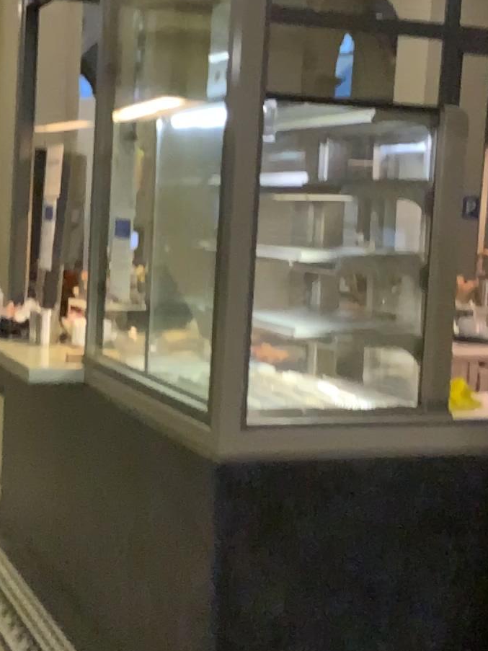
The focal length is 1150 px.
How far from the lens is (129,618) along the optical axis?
3511 mm

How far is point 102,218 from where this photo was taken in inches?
155

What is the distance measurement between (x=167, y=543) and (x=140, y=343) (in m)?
0.95

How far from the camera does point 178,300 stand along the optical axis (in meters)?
4.34

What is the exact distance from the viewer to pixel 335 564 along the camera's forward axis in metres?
3.14

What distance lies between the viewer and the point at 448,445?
3.20 meters

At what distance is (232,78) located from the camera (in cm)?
288

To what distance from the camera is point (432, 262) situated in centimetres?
336

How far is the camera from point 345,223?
3861mm

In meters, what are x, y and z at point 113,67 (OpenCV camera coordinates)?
(-0.45, -0.88, 3.90)

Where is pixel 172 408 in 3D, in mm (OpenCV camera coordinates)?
(-199, 231, 3225)

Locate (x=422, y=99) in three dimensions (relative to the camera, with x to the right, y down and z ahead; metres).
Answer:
(0.50, -0.64, 3.33)

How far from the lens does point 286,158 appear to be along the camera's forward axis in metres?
3.88
